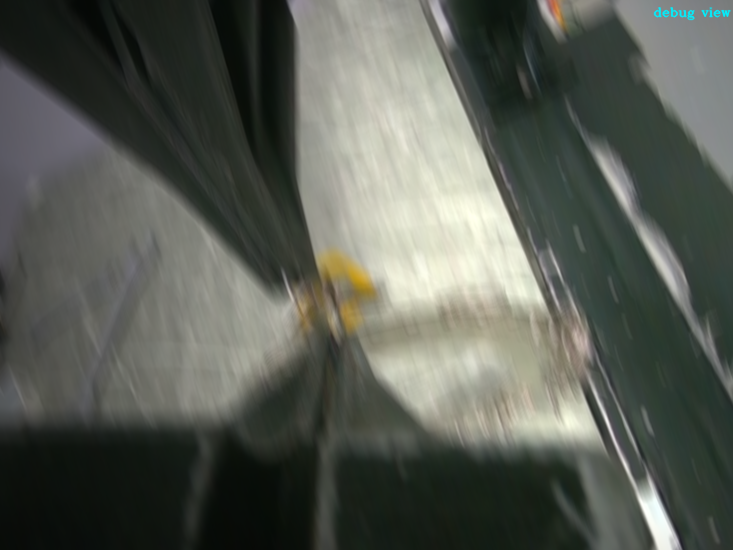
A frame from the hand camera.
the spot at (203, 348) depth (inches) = 17.8
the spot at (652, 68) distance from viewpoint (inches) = 13.6
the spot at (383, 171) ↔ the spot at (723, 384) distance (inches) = 11.3
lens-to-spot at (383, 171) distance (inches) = 17.1
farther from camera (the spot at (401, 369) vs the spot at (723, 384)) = spot at (401, 369)
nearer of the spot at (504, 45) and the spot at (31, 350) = spot at (504, 45)
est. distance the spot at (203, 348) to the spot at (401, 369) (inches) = 8.0
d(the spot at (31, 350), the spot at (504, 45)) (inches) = 24.8
